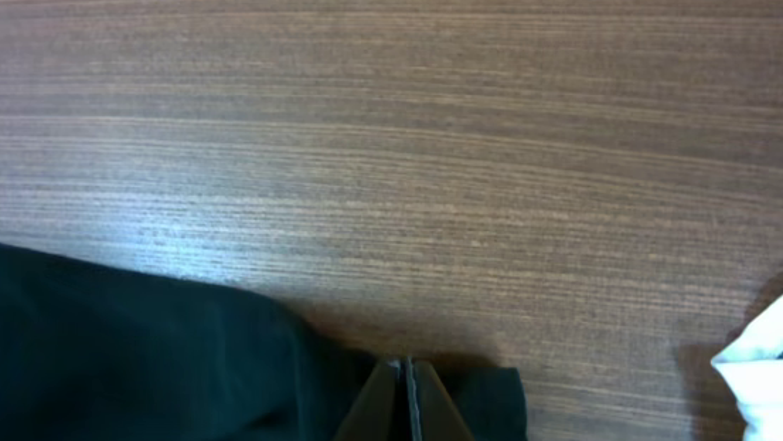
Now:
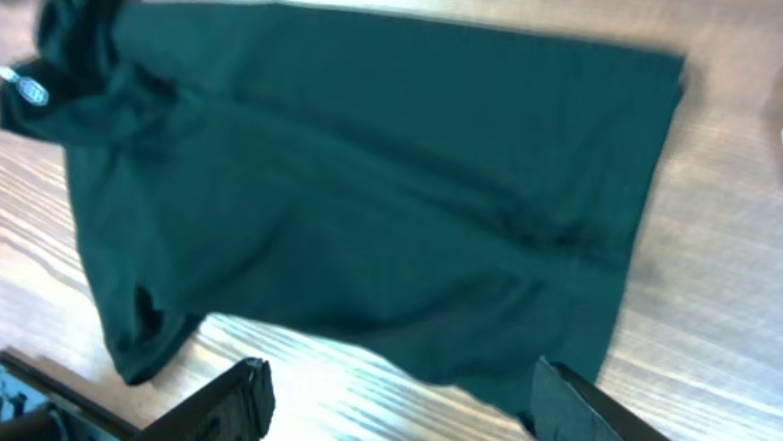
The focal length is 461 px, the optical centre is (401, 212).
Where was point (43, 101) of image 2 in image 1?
out of view
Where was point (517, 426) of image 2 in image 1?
out of view
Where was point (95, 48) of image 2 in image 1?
out of view
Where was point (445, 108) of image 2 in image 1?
out of view
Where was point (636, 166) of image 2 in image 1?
out of view
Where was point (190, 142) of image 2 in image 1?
out of view
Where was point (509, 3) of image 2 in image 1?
out of view
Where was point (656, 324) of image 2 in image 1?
out of view
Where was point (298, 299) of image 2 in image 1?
out of view
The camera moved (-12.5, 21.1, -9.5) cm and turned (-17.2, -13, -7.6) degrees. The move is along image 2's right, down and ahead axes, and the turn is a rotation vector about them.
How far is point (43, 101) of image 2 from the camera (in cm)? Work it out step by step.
Same point in image 1: out of view, so can't triangulate
Estimated depth: about 38.1 cm
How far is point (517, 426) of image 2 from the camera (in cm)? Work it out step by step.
Same point in image 1: out of view, so can't triangulate
Estimated depth: about 32.8 cm
